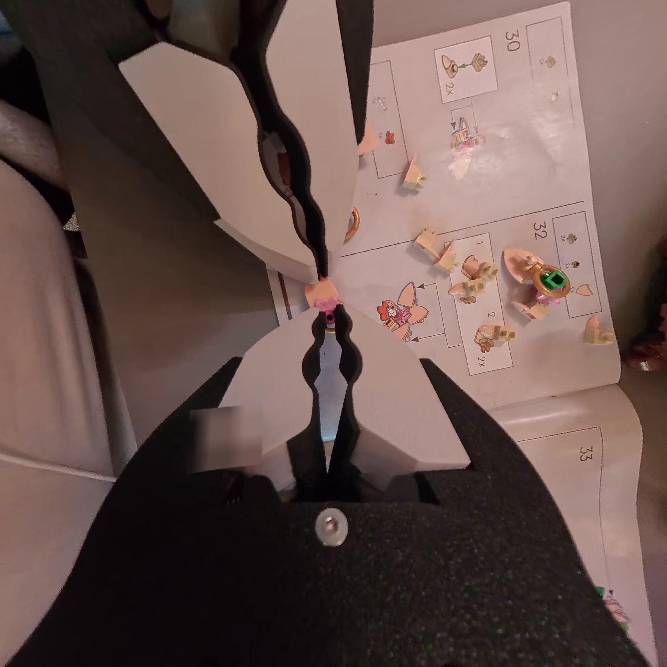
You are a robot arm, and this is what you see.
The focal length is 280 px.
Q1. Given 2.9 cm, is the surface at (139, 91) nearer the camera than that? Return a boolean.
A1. false

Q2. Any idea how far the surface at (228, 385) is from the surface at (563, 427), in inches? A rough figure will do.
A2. 7 in

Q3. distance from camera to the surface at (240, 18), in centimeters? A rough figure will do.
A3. Roughly 9 cm.

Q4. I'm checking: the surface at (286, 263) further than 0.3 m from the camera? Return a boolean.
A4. false

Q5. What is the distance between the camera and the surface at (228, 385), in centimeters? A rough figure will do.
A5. 8 cm or so.

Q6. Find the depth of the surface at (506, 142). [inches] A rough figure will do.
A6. Around 6 in.

